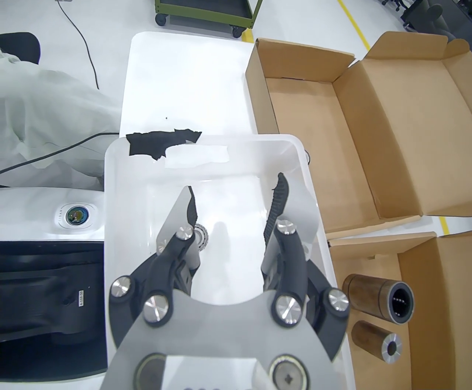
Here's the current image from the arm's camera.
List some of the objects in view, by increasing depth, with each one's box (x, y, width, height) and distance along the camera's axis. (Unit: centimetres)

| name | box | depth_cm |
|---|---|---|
| black tape | [126, 129, 75, 31] | 16.7 |
| brown metal cylinder | [351, 321, 51, 43] | 19.0 |
| brown metal cylinder | [342, 274, 72, 50] | 20.6 |
| metal gear | [194, 223, 14, 28] | 23.0 |
| white plastic bin | [105, 135, 250, 255] | 26.8 |
| open cardboard box | [246, 32, 226, 207] | 28.2 |
| green cart | [155, 0, 107, 38] | 107.2 |

